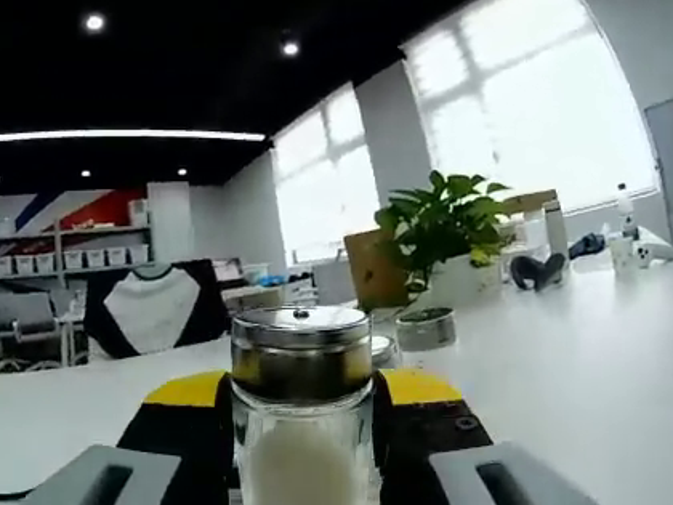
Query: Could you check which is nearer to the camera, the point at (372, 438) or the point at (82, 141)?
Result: the point at (372, 438)
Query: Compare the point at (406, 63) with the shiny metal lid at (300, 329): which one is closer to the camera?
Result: the shiny metal lid at (300, 329)
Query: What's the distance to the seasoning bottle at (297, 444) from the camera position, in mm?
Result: 88 mm
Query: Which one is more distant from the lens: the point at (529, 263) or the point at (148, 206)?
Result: the point at (148, 206)
